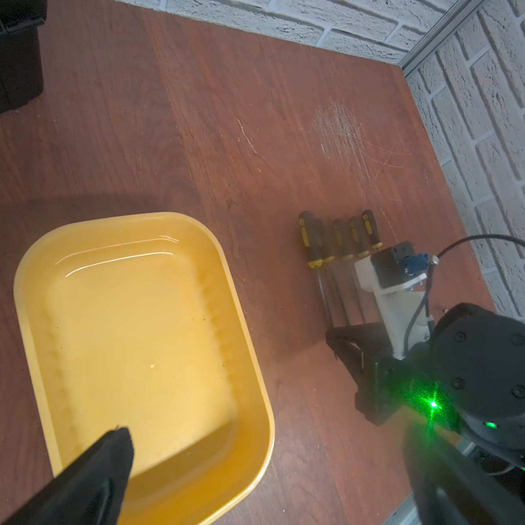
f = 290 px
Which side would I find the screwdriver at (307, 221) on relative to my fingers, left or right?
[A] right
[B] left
A
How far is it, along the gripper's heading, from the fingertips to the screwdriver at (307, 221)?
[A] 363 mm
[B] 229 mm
A
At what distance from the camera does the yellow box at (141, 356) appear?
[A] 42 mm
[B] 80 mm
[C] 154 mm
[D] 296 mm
D
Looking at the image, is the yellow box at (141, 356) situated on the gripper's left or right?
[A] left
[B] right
A
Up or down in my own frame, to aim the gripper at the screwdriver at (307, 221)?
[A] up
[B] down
B
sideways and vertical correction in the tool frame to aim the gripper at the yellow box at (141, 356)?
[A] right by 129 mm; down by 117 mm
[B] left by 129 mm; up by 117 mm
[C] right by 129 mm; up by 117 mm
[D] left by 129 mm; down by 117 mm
D
